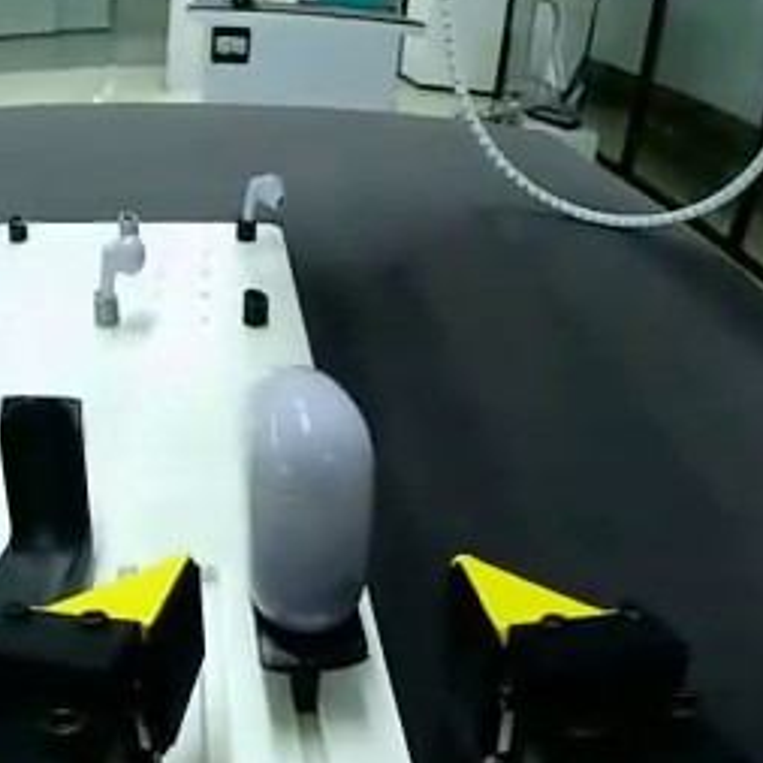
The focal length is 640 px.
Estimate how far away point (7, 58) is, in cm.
426.9
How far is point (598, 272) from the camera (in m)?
0.35
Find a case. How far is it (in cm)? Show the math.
Position in the image: (309, 493)
Endpoints: (251, 502), (372, 502)
Size in pixels = 372 - 251 = 121 px
Real size ≈ 2.0 cm
Distance from the camera = focal length * real size / size in pixels = 640 * 2.0 / 121 = 10.6 cm
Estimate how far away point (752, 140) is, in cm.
226.2
